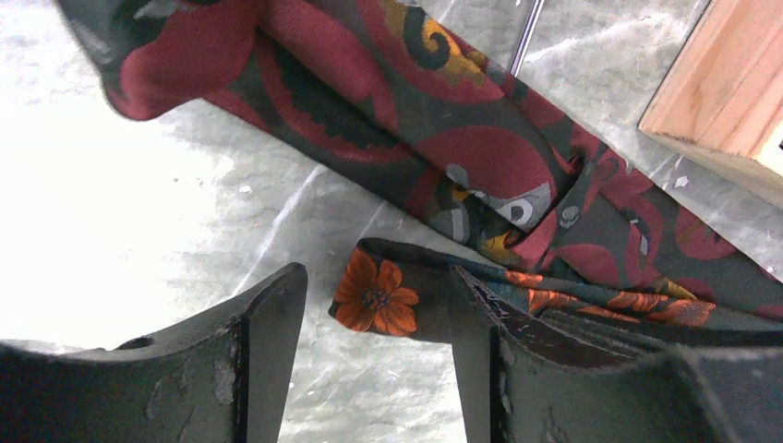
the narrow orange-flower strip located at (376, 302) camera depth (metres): 0.16
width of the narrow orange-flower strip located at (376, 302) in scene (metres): 0.03
